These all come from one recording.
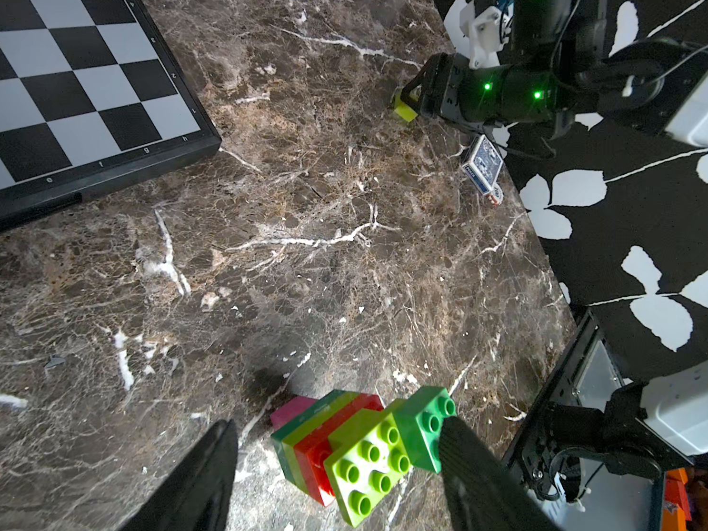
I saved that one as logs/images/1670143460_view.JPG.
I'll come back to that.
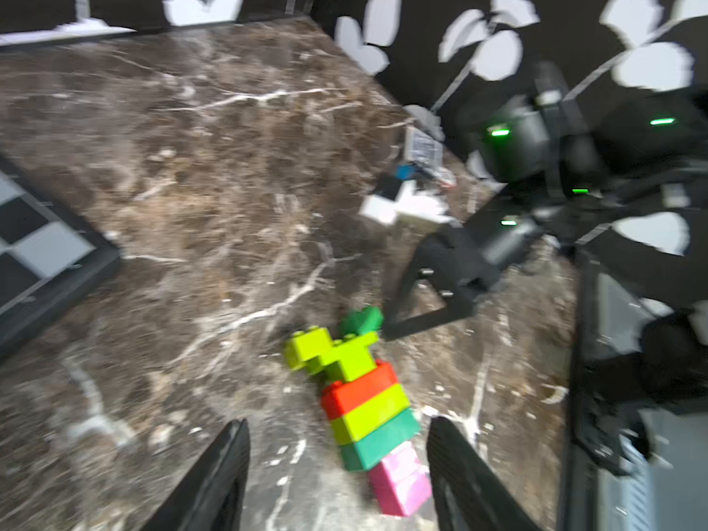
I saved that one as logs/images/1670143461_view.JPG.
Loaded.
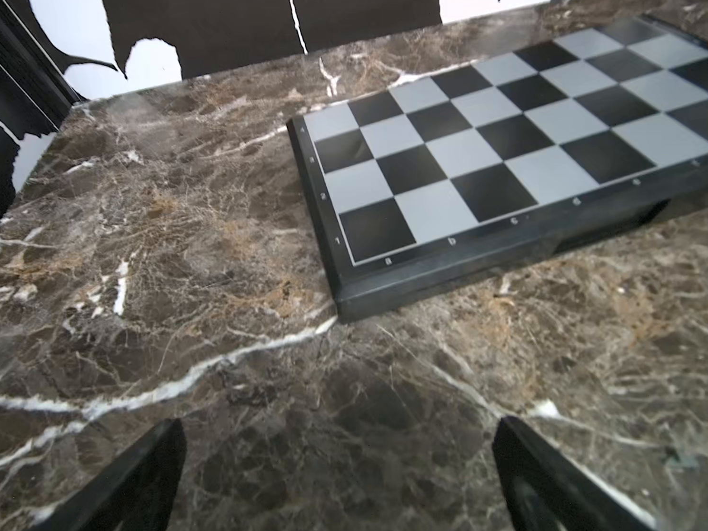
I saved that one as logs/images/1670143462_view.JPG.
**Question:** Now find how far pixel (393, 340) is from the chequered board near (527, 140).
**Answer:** 13.0 cm

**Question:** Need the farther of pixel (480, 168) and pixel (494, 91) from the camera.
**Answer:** pixel (494, 91)

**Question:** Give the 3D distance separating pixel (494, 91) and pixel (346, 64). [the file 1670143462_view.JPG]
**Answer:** 16.0 cm

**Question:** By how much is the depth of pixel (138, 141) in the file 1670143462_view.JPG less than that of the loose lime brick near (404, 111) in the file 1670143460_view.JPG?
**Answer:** 19.9 cm

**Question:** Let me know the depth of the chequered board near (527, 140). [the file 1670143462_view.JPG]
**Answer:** 18.5 cm

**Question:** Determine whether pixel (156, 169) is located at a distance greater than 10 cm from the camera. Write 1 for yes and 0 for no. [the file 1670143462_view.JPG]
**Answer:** 1

